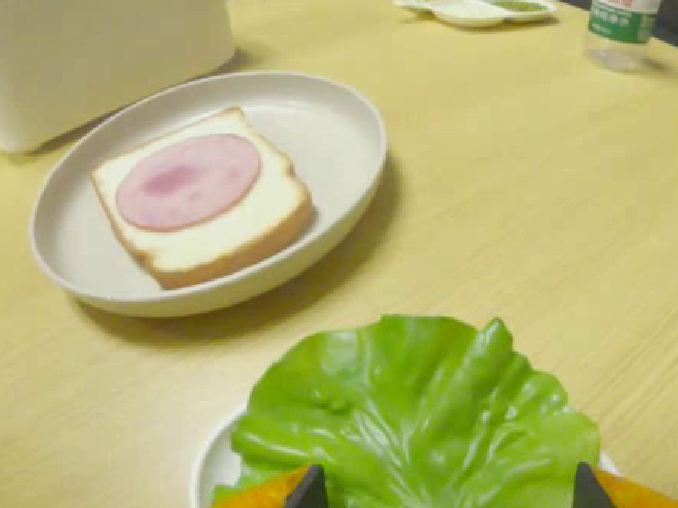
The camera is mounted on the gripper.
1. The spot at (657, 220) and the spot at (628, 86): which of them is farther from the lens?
the spot at (628, 86)
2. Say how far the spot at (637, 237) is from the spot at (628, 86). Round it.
~9 inches
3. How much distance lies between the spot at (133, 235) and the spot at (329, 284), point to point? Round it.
~4 inches
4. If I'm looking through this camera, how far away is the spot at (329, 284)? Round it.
~9 inches
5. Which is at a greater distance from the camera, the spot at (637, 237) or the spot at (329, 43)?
the spot at (329, 43)
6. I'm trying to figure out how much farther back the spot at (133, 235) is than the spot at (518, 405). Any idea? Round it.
~4 inches
